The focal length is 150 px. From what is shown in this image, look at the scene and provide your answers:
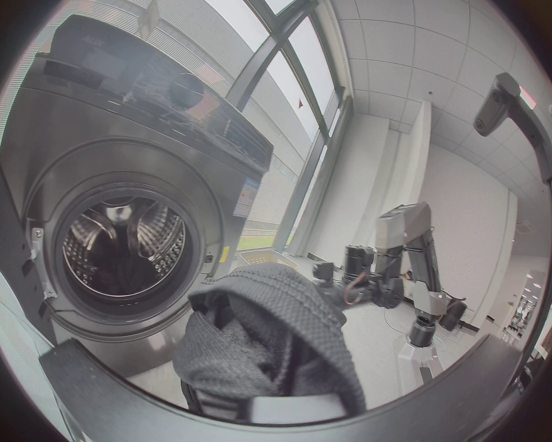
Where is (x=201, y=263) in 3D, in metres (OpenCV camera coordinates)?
(-0.200, 0.114, 0.374)

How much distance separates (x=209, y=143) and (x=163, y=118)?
0.321 feet

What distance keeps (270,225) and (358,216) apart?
139.2 centimetres

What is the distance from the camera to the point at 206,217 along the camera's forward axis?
13.28 inches

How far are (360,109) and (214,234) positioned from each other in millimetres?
3193

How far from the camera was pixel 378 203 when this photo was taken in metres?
2.163

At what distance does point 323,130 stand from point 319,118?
22.8 centimetres

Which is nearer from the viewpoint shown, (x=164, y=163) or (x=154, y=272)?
(x=164, y=163)

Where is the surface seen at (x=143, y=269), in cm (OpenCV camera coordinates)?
(-40.8, 15.0, 36.0)

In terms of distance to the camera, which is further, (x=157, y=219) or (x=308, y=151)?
(x=308, y=151)

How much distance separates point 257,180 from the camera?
16.76 inches

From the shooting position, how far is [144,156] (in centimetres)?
18.0

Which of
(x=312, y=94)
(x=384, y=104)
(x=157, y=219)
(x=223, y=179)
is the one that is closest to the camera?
(x=223, y=179)

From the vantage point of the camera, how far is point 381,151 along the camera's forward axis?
205.8 cm

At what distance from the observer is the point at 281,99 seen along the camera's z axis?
1.178m

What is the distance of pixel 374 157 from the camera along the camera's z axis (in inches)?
82.82

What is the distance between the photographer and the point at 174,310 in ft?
1.087
